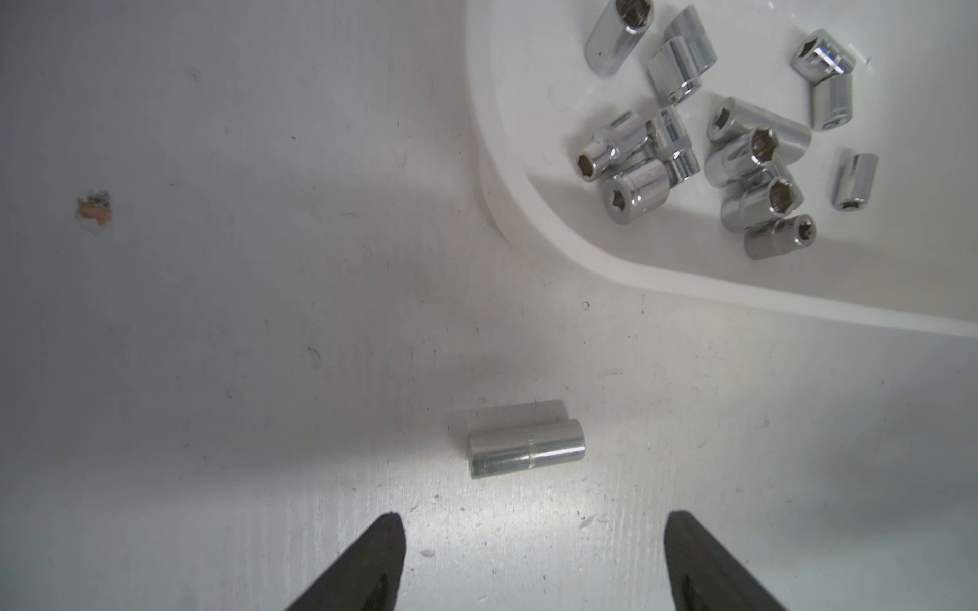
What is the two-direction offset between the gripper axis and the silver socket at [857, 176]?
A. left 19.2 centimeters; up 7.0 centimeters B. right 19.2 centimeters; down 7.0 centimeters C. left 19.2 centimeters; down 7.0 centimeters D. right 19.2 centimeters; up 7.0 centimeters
D.

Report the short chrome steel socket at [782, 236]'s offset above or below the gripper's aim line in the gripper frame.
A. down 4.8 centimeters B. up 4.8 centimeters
B.

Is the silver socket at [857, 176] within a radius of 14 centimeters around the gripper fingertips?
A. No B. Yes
A.

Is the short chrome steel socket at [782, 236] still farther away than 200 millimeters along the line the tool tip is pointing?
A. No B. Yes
A.

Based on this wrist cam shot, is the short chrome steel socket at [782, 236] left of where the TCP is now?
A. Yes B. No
B.

